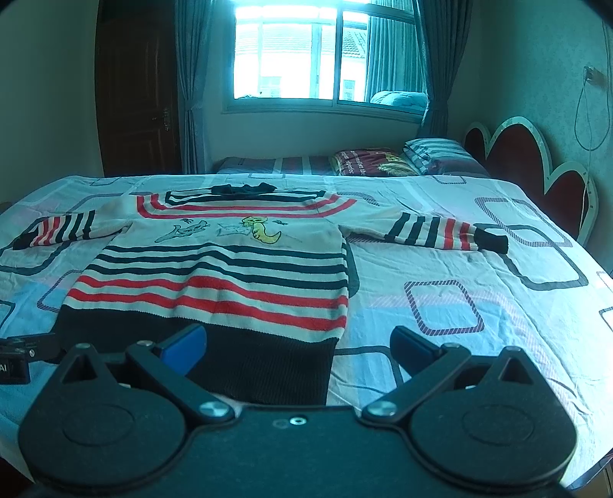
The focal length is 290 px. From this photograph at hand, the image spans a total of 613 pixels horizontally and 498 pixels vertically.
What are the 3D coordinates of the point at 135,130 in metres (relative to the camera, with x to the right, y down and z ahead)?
(-1.408, -1.104, 1.904)

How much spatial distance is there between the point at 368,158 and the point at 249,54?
1.286m

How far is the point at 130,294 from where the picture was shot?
34.6 centimetres

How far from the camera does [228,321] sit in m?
0.320

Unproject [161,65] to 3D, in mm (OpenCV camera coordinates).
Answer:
(-1114, -1547, 1636)

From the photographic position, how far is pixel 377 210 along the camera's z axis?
609 mm

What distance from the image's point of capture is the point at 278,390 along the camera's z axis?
246 mm

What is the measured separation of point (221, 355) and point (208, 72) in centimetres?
216.5

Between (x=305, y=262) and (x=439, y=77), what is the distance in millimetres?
2217

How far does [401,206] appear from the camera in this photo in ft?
2.132

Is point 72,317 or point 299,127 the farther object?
point 299,127

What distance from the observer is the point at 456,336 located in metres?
0.314

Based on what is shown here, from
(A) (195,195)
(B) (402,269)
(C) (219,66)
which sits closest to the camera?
(B) (402,269)

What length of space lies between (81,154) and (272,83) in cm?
174.7

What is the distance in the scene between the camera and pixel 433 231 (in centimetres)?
53.2

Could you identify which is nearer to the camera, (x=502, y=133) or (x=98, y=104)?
(x=502, y=133)

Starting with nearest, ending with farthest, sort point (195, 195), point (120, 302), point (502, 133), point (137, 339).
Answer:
point (137, 339) → point (120, 302) → point (195, 195) → point (502, 133)

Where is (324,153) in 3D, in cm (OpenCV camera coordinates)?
(16.6, -85.9, 213.2)

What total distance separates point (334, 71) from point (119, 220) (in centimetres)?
203.9

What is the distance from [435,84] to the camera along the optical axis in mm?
1753

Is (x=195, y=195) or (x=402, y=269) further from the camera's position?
(x=195, y=195)

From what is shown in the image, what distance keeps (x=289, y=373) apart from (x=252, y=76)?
2.302m

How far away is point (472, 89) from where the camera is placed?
5.698 feet
